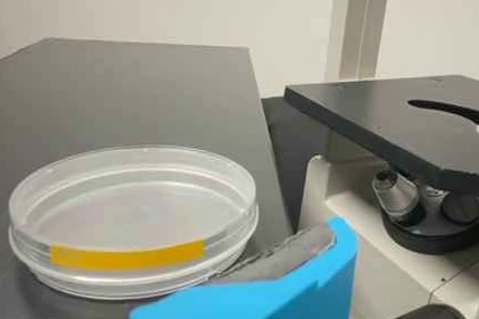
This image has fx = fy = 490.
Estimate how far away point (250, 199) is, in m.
0.192
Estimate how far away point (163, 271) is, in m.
0.153
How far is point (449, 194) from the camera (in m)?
0.303
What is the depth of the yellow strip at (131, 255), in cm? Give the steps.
Physical size ≈ 4.6 cm
Endpoints: (50, 258), (203, 253)
Size in the image = √((203 − 50)² + (258 − 253)²) = 153 px
Distance from the camera = focal length × physical size / size in the image = 490 × 4.6 / 153 = 14.7 cm
